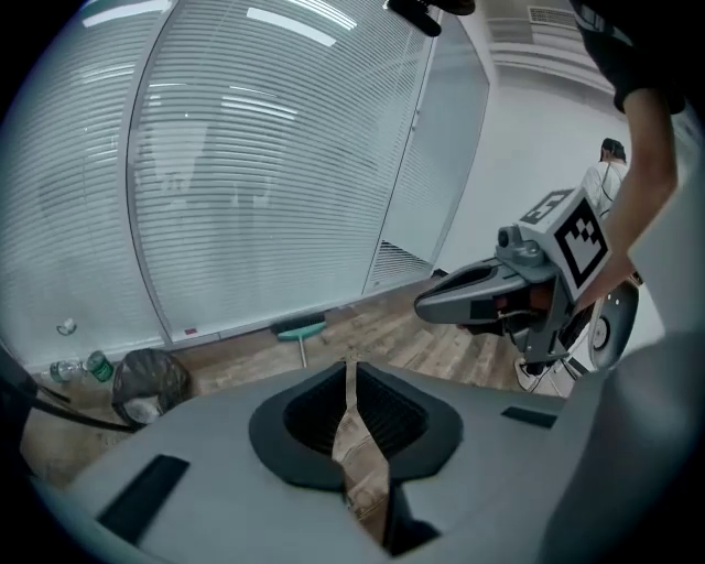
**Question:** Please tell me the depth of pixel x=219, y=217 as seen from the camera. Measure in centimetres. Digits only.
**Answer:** 42.5

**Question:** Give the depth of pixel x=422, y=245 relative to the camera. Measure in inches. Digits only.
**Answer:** 53.8

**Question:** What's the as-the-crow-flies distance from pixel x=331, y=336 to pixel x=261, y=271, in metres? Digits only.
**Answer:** 0.442

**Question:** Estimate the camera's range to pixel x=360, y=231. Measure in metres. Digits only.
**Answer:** 0.842

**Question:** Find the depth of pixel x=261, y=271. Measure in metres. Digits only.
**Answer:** 0.614

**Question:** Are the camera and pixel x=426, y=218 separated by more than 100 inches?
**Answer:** Nope.

